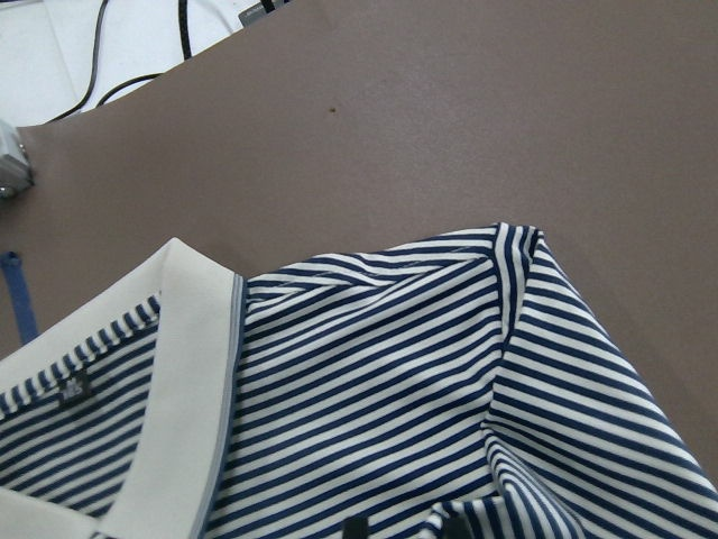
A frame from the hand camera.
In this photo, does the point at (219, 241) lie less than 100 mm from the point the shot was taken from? nope
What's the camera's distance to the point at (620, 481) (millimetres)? About 176 mm.
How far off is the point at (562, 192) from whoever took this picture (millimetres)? The camera is 229 mm from the point at (562, 192).
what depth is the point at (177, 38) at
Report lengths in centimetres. Estimated at 43.6 cm.
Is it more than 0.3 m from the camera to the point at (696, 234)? nope
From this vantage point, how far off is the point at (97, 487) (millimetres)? It's 225 mm away.
